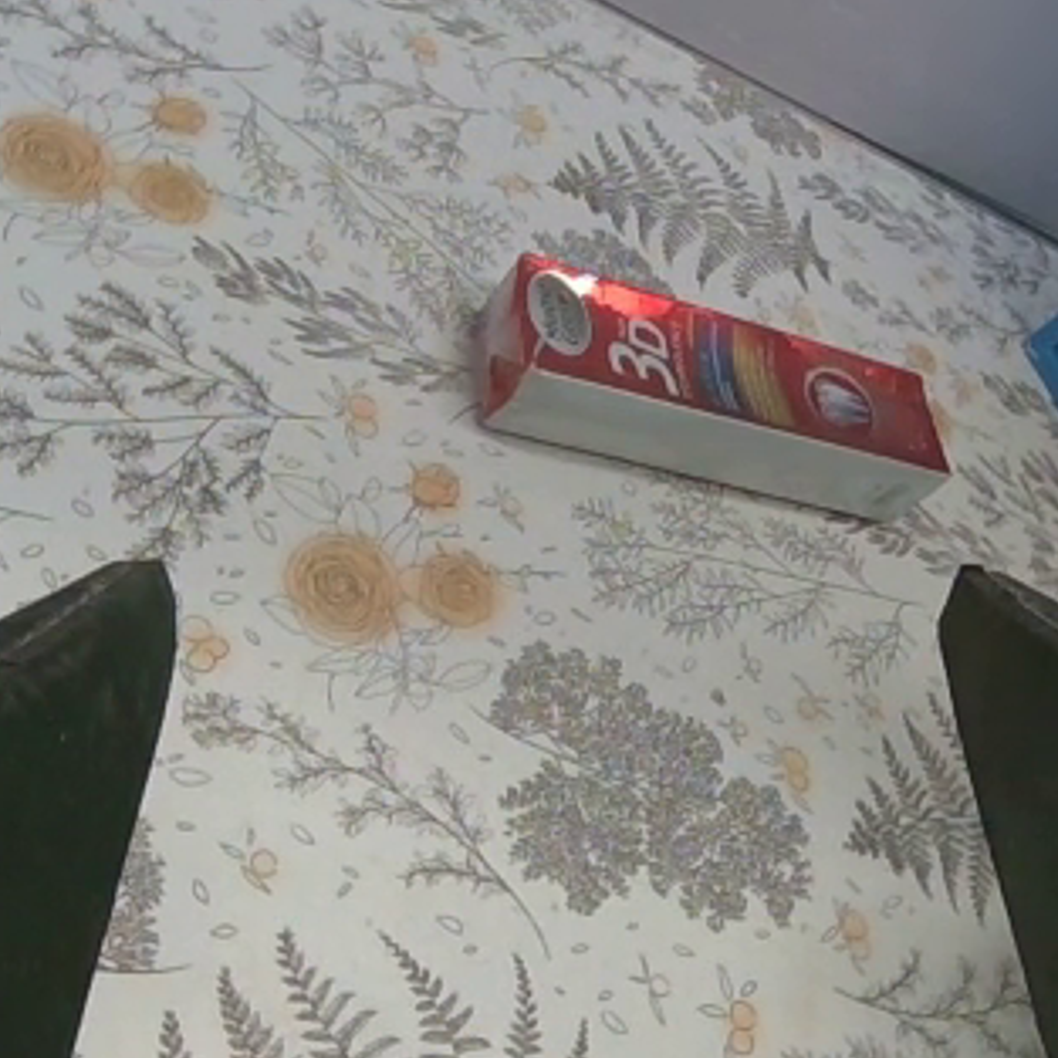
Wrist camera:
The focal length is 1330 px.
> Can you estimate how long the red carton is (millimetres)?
roughly 202 mm
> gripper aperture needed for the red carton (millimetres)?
roughly 67 mm
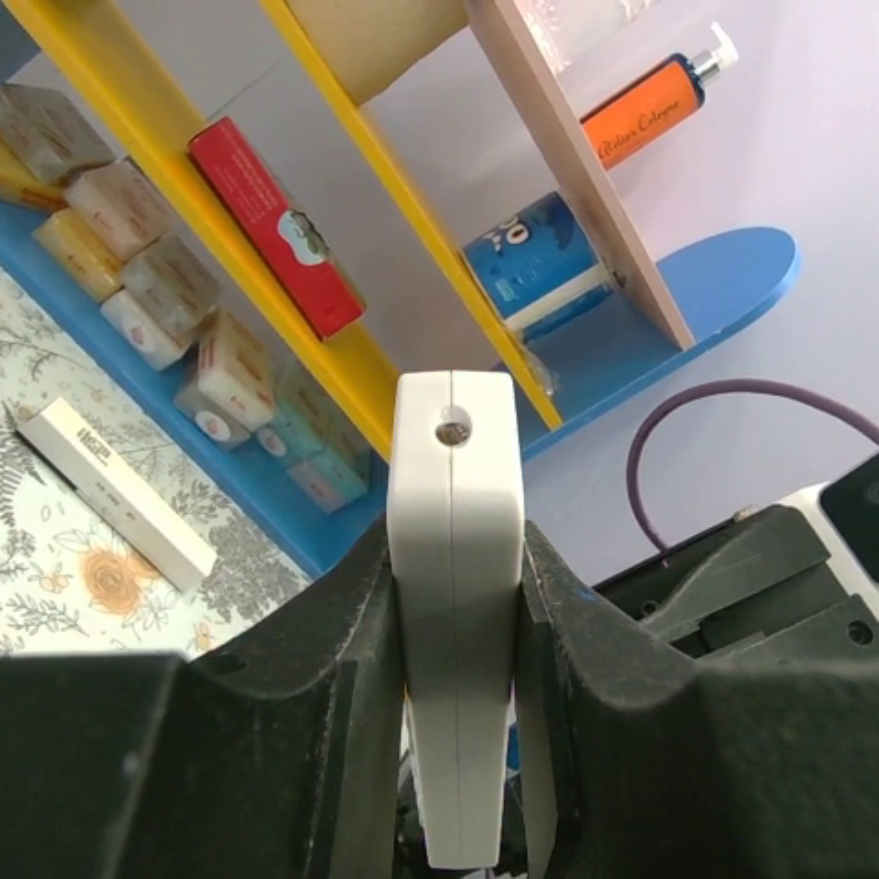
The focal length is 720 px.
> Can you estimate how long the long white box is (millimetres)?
roughly 151 mm
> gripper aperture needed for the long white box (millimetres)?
roughly 34 mm
